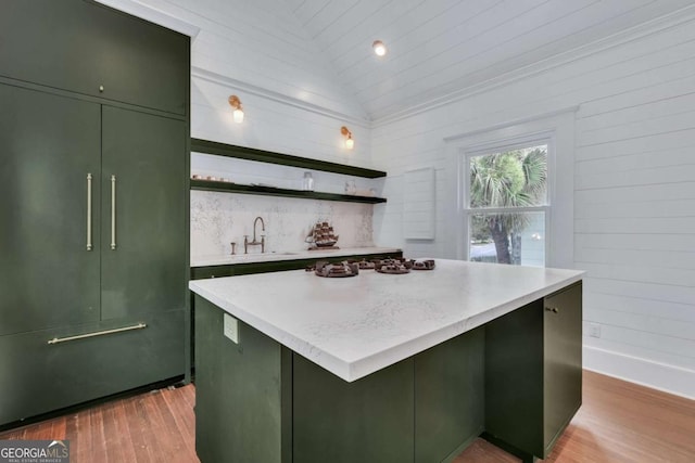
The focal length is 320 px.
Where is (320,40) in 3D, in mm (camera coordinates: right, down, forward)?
(-329, -2364, 3908)

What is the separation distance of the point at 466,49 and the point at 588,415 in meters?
3.22

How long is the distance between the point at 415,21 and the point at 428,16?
137mm

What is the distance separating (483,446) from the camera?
69.0 inches

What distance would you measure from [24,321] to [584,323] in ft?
13.4

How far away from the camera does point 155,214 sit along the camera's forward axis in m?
2.27

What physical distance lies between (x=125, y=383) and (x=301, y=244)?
211cm

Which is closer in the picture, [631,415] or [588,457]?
[588,457]

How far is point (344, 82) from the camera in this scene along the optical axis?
167 inches

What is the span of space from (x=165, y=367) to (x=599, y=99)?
13.3 ft

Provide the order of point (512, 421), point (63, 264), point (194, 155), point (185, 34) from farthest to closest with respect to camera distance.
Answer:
point (194, 155) > point (185, 34) > point (63, 264) > point (512, 421)

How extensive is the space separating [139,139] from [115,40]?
649mm

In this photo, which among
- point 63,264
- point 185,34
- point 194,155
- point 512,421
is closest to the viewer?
point 512,421

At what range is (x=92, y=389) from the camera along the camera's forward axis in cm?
206

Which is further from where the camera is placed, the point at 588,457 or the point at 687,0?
the point at 687,0

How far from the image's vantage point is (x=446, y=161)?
12.2 ft

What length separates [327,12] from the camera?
3512mm

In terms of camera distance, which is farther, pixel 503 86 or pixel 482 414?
pixel 503 86

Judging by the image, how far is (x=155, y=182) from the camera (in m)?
2.27

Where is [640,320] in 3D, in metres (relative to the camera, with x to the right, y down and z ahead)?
(2.30, 0.70, 2.49)

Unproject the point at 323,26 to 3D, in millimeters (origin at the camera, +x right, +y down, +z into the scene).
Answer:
(-287, -2410, 3711)

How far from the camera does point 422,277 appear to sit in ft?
5.51

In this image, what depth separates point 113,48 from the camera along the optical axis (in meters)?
2.11
